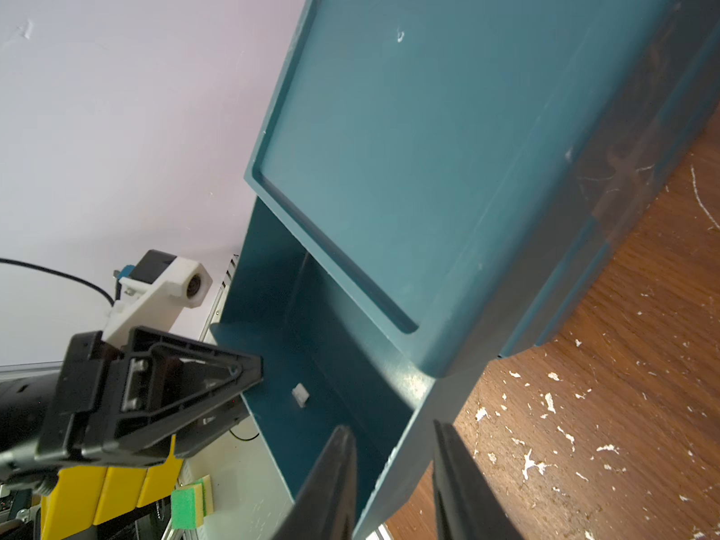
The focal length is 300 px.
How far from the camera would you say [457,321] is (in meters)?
0.102

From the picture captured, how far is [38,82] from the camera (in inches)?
16.82

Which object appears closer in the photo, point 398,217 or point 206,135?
point 398,217

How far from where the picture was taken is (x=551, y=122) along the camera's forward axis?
8.7 centimetres

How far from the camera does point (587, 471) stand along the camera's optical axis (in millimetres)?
241

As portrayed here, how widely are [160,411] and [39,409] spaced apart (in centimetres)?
7.7

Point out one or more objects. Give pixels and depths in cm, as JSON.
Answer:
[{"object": "cabinet", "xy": [451, 164], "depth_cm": 11.2}]

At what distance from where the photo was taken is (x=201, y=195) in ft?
1.958

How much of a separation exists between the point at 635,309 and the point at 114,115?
0.689 metres

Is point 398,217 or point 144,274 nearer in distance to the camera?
point 398,217

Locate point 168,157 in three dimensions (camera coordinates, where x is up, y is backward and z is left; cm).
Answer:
(18.1, -53.7, 32.7)

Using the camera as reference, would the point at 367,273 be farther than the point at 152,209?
No

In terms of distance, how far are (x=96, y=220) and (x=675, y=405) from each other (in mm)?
777

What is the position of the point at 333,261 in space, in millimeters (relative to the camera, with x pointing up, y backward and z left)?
(4, -143, 12)

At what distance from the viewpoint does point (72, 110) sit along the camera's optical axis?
0.455 meters

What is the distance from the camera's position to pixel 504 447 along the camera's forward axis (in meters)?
0.285

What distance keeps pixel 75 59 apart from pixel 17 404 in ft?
1.485

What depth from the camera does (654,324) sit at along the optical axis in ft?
0.736
